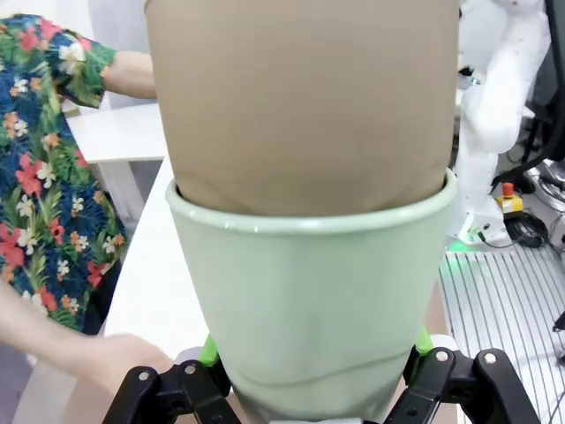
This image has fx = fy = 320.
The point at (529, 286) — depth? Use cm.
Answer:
about 64.4 centimetres
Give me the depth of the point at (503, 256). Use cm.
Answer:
about 73.5 centimetres
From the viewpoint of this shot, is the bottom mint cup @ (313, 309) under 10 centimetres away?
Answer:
yes
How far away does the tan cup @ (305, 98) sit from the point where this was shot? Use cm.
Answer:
about 5.2 centimetres
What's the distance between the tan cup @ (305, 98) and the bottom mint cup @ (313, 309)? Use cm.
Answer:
about 4.3 centimetres
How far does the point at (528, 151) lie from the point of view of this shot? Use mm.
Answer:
about 2173 millimetres
